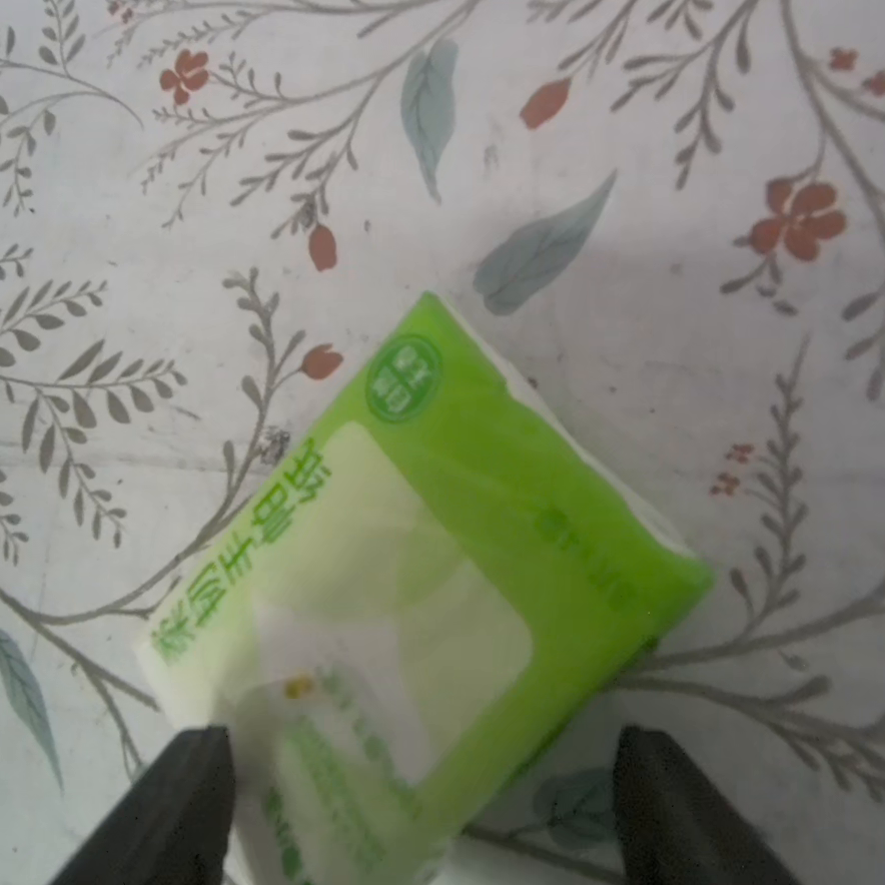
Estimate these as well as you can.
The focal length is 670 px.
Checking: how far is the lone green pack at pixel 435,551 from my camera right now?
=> Around 9 centimeters
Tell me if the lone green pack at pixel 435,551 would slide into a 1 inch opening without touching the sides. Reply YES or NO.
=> NO
